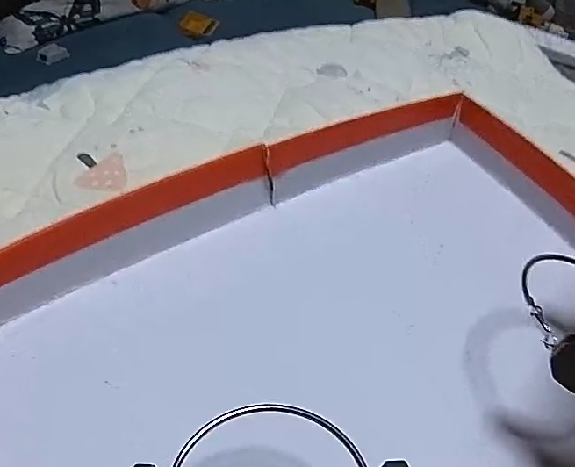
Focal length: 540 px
The offset in depth of the spot at (463, 96) relative to the spot at (108, 340) is 3.8 inches.
From where the picture was taken, the spot at (19, 311) is about 8.3 inches away.
From where the picture was taken, the spot at (537, 47) is about 20.2 inches away.
From the viewpoint of this photo, the spot at (566, 205) is 10.4 inches away.
Straight-line distance, the spot at (19, 311) to the spot at (537, 47): 21.3 inches.
Measured from the camera, the spot at (251, 136) is 12.6 inches away.
